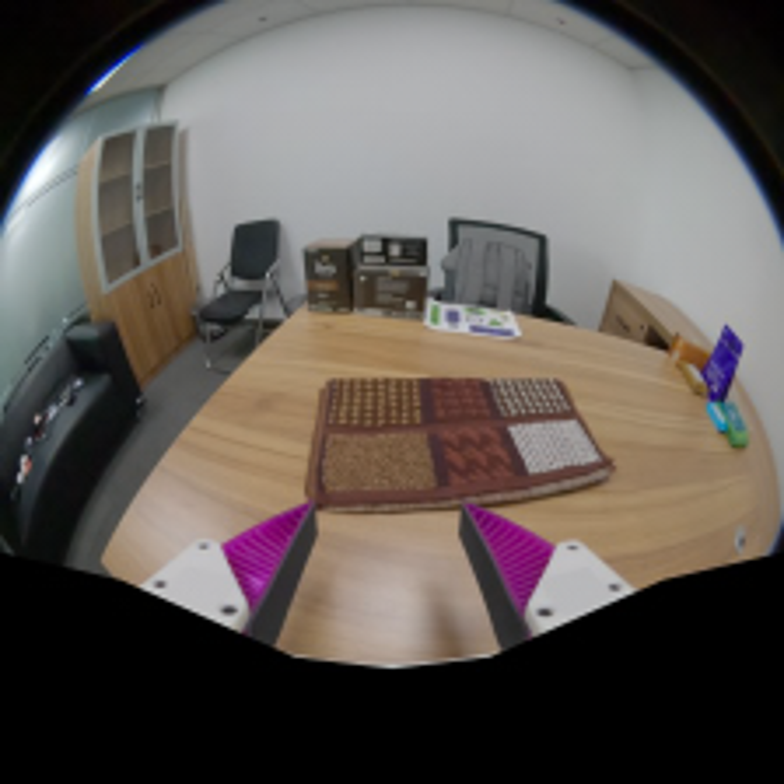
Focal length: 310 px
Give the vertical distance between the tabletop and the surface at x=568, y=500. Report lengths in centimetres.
It's 0.0 centimetres up.
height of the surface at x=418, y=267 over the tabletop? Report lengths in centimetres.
It's 10.8 centimetres up.
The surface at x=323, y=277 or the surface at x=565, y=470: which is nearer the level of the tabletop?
It's the surface at x=565, y=470.
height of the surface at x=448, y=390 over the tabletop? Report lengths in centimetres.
Its height is 1.6 centimetres.
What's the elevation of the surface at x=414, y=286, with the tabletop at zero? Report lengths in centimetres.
It's 7.3 centimetres up.
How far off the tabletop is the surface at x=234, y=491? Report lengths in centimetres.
It's 0.0 centimetres up.
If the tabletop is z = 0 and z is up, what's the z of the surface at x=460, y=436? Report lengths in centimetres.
Its height is 1.5 centimetres.
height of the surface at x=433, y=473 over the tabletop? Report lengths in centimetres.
Its height is 1.5 centimetres.
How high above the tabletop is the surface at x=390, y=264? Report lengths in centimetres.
It's 11.1 centimetres up.
